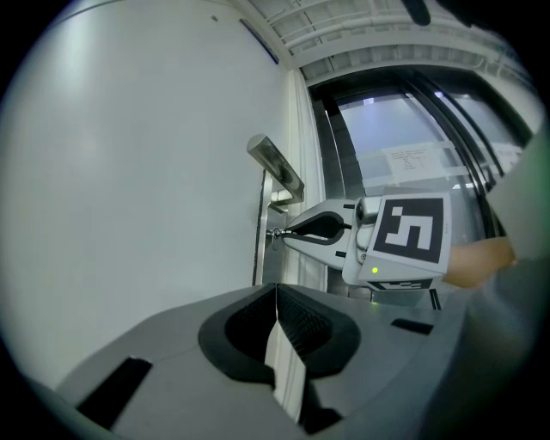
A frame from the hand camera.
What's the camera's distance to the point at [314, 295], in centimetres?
8.6 cm

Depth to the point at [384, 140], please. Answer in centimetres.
57.4 cm

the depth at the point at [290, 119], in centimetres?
36.5 cm

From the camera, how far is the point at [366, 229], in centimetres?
11.6 cm

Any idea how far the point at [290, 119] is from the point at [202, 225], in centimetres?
43.7 cm

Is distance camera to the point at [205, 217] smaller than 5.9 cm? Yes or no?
no

